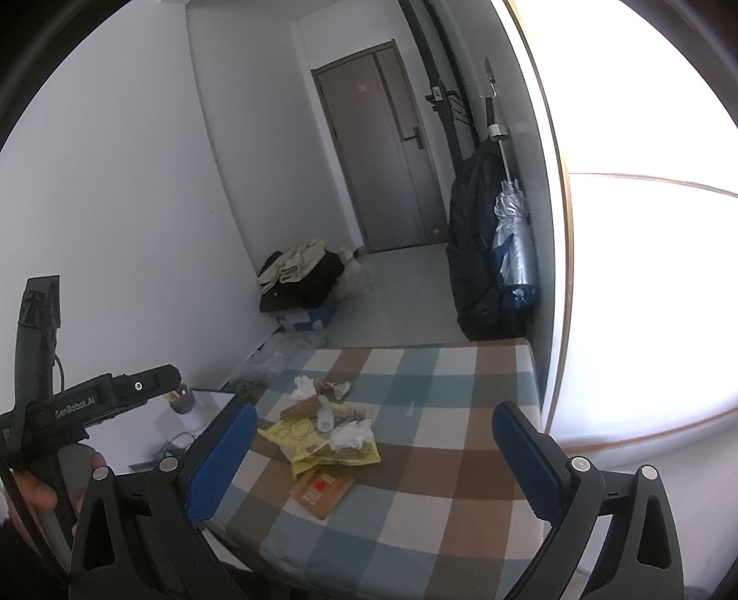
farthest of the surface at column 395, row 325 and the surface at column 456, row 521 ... surface at column 395, row 325
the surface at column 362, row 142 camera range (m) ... 2.226
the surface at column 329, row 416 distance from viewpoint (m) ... 0.347
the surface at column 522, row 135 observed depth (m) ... 0.314
